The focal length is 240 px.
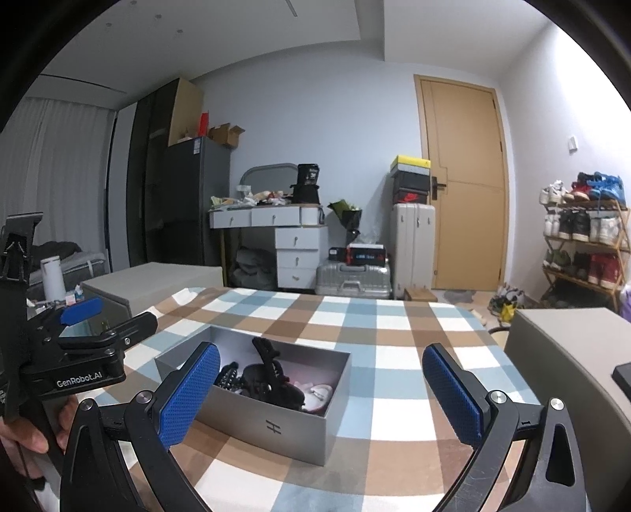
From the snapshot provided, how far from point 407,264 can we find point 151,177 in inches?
101.50

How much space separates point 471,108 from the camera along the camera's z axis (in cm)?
162.0

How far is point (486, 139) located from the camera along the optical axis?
1667 mm

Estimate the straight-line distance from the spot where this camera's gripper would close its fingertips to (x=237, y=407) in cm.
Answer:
10.3

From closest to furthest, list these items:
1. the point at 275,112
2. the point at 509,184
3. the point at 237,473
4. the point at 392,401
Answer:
1. the point at 237,473
2. the point at 392,401
3. the point at 509,184
4. the point at 275,112

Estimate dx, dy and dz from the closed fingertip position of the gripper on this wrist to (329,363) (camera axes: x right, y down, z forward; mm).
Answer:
(6, 55, 109)

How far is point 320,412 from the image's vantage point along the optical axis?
21.2cm

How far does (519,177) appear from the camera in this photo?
158.7 cm

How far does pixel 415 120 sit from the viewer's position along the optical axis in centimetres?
178.7

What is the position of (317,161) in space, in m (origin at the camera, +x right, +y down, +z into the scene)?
(-0.046, -1.022, 2.047)

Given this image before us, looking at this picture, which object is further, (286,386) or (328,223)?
(328,223)

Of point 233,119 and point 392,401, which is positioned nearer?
point 392,401

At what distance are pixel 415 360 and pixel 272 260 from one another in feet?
6.15

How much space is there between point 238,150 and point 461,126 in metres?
2.22

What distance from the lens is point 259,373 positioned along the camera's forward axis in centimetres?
21.8

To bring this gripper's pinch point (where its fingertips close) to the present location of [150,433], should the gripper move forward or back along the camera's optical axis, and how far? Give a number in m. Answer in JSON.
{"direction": "back", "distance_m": 0.084}

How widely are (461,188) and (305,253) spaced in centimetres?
152.4

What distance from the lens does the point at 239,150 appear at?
215.8 centimetres

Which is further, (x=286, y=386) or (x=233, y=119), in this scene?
(x=233, y=119)

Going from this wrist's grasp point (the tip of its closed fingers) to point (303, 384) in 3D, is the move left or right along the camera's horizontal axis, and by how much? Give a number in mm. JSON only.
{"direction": "left", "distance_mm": 22}

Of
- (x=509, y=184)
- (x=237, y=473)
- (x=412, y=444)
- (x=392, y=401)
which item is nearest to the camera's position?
(x=237, y=473)

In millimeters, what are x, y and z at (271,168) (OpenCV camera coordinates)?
(-478, -980, 2072)

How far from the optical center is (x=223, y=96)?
2050mm

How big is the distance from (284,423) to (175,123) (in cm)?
278.0

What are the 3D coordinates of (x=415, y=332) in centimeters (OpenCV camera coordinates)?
(16.4, 10.4, 39.9)

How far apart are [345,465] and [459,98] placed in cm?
271.5

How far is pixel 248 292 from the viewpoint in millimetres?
633
